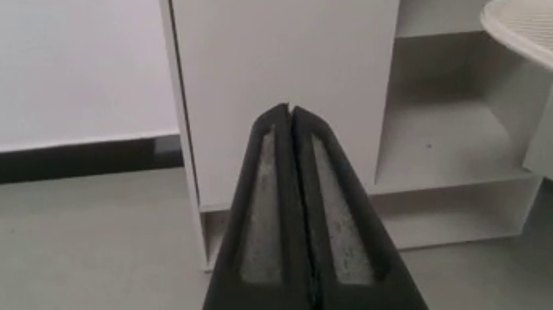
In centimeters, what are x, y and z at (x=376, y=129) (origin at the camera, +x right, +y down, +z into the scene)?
(10.4, -2.7, 56.2)

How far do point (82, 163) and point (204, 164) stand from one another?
12.53 inches

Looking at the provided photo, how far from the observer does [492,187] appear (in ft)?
2.442

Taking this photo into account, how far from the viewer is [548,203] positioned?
786mm

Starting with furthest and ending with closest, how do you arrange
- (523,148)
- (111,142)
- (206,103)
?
(111,142), (523,148), (206,103)

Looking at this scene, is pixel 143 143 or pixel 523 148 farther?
pixel 143 143

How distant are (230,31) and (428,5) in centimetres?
24.6

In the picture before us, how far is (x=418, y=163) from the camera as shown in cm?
65.0

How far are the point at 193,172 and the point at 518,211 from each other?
435 mm

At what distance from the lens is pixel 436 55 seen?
2.477 feet

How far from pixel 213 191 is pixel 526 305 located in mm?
405

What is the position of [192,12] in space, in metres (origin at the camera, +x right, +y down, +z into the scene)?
(-0.073, -0.122, 0.444)

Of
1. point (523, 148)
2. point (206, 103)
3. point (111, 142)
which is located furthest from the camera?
point (111, 142)

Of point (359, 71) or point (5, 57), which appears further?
point (5, 57)

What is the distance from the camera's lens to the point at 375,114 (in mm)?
550

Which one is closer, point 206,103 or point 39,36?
point 206,103

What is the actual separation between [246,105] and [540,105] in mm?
325

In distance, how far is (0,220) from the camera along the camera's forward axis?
0.733 meters

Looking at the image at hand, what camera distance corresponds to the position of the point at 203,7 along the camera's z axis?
0.443 m

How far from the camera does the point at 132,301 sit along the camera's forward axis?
639 mm

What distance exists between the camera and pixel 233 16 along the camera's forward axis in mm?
455

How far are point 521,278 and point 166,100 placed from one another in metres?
0.529

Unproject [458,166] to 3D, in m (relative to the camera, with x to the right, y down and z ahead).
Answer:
(0.217, 0.013, 0.645)
